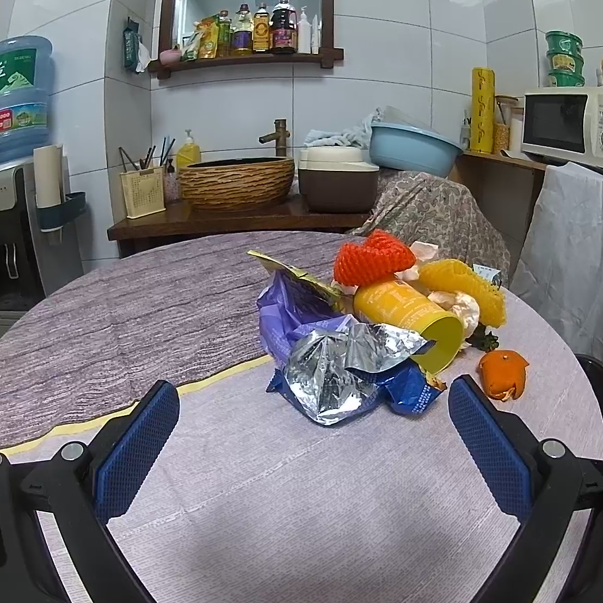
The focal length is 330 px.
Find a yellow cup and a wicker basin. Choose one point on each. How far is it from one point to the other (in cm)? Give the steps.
Yellow cup: pixel (390, 301), depth ≈ 32.1 cm
Wicker basin: pixel (245, 184), depth ≈ 89.9 cm
Gap across the image ≈ 40.3 cm
Depth gap = 89.9 − 32.1 = 57.8 cm
Total distance = √(gap across the image² + depth gap²) = √(40.3² + 57.8²) = 70.5 cm
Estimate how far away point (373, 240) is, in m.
0.352
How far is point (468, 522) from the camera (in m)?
0.163
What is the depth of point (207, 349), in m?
0.336
